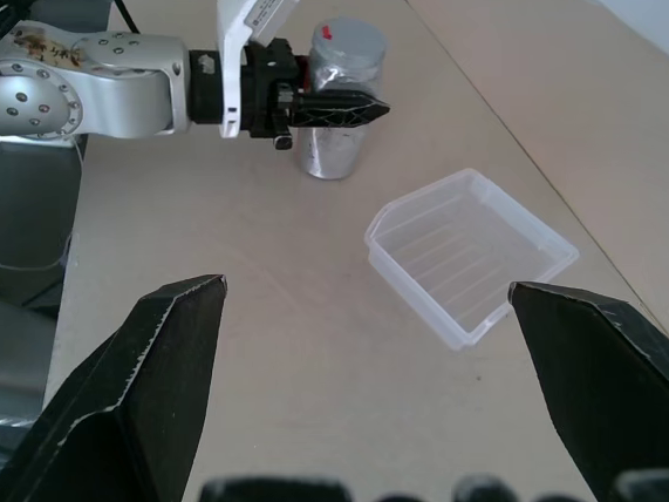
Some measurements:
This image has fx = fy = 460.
Is the spot at pixel (407,291) less than 0.24 m from the camera?
=> No
I'd like the distance from the camera to the spot at pixel (168,233). In m, please.
=> 0.317
quick q: the spot at pixel (311,106) farther from cam than the spot at pixel (289,407)?
=> Yes
depth of the spot at pixel (321,289)
In m, please.
=> 0.312
Depth to the spot at pixel (409,351), please. In m, please.
=> 0.291
Need depth of the spot at pixel (32,92) from the camera. In m, please.
=> 0.258
If you measured straight from the spot at pixel (168,233) to the spot at pixel (311,106) with a ruler, what would you get? In m, please.
=> 0.131
